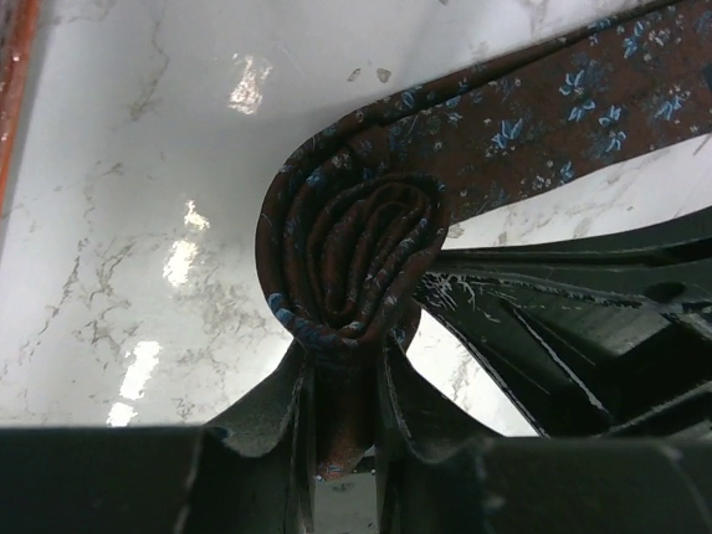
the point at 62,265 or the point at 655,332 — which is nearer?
the point at 655,332

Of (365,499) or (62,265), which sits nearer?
(62,265)

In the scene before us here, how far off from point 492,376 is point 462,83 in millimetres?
110

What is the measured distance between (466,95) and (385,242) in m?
0.077

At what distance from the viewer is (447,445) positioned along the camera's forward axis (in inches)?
2.62

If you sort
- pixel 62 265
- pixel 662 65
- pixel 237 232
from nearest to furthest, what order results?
pixel 62 265 → pixel 237 232 → pixel 662 65

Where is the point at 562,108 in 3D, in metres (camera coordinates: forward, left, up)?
(0.209, -0.088, 0.067)

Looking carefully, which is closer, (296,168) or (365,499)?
(296,168)

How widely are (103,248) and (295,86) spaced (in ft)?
0.276

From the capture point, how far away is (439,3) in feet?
0.556

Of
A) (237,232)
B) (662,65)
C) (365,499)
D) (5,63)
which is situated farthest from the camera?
(365,499)

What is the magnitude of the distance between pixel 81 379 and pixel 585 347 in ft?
0.599

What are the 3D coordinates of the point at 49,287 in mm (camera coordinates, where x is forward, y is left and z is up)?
(162, 103, -7)

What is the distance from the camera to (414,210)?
0.160m

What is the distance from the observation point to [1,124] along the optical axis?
11.4 cm

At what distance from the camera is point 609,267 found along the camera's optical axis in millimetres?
142

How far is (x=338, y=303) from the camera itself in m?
0.135

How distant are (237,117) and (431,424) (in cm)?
12.2

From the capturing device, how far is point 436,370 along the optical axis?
0.290 meters

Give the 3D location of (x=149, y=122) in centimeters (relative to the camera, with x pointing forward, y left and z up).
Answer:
(14.9, 6.3, 4.4)

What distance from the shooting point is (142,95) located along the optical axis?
0.144 meters

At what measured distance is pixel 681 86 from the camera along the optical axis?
0.762ft
